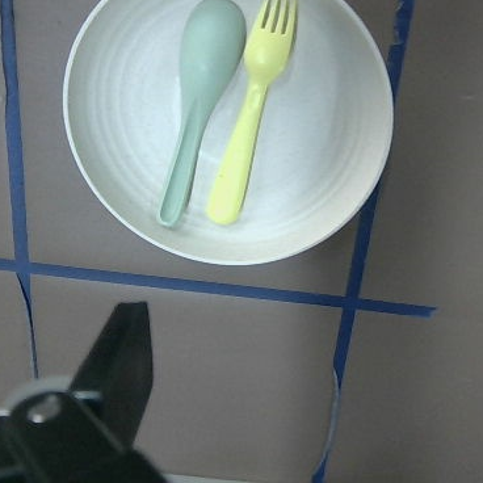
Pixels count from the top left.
If this picture were projected onto a translucent screen, which side would the plate at 326,125 be on for someone watching from behind it: right or left?

Left

Suppose the robot wants the plate at 326,125 to leave its view as fast as possible. Should it rotate the camera left or right?

Left

